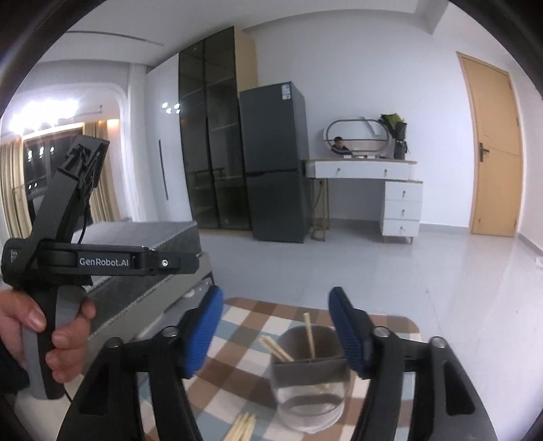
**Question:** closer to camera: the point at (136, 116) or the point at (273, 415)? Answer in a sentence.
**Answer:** In the comparison between the point at (136, 116) and the point at (273, 415), the closer to the camera is the point at (273, 415).

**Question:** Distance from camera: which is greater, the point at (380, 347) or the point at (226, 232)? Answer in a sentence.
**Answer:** Between the point at (380, 347) and the point at (226, 232), the greater distance from the camera belongs to the point at (226, 232).

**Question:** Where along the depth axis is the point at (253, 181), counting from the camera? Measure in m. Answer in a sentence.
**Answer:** The point at (253, 181) has a depth from the camera of 1.81 metres.

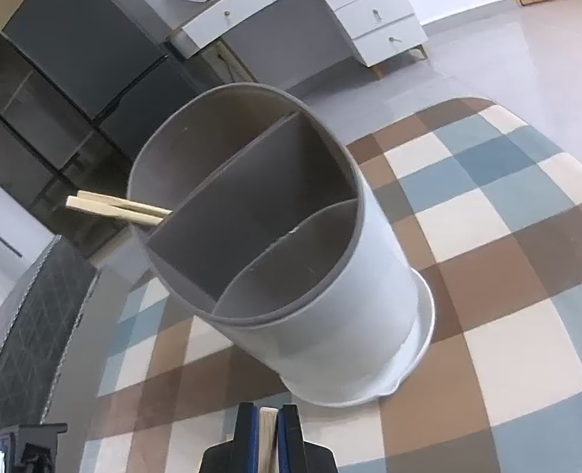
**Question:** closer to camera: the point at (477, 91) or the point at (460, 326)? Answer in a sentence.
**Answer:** In the comparison between the point at (477, 91) and the point at (460, 326), the closer to the camera is the point at (460, 326).

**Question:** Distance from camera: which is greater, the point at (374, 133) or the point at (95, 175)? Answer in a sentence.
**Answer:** Between the point at (374, 133) and the point at (95, 175), the greater distance from the camera belongs to the point at (95, 175).

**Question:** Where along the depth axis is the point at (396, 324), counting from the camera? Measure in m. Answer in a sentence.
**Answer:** The point at (396, 324) has a depth from the camera of 0.18 metres.

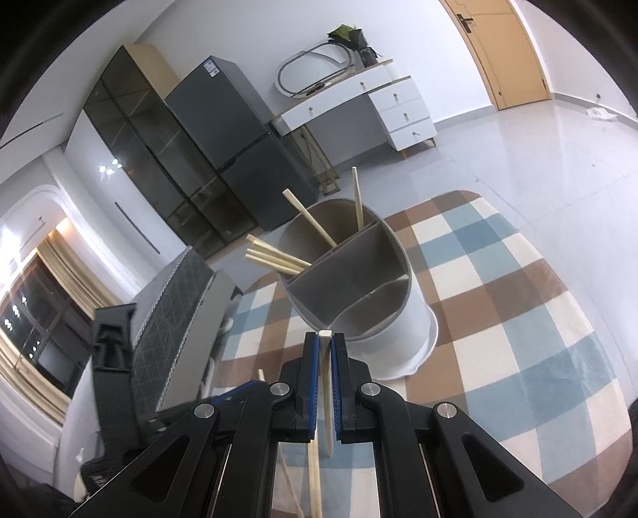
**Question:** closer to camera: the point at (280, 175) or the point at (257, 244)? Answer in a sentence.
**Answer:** In the comparison between the point at (280, 175) and the point at (257, 244), the closer to the camera is the point at (257, 244).

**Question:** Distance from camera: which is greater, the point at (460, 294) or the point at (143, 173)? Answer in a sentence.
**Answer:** Between the point at (460, 294) and the point at (143, 173), the greater distance from the camera belongs to the point at (143, 173).

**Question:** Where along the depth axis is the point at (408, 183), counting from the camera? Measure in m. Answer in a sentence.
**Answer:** The point at (408, 183) has a depth from the camera of 1.33 metres.

